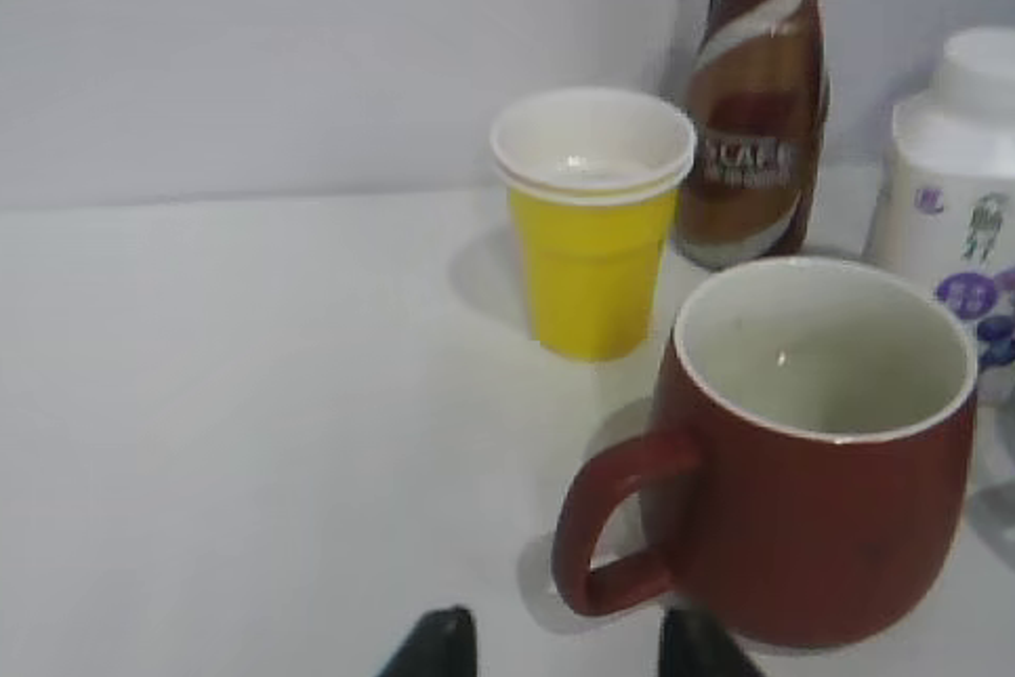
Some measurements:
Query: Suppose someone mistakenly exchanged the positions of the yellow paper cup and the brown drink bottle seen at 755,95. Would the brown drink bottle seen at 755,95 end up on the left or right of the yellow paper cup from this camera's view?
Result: Left
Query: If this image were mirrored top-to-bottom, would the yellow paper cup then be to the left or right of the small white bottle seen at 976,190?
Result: Left
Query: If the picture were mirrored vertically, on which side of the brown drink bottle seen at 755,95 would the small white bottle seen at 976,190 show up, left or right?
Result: Right
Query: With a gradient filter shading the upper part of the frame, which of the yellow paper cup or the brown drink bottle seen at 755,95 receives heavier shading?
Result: The brown drink bottle
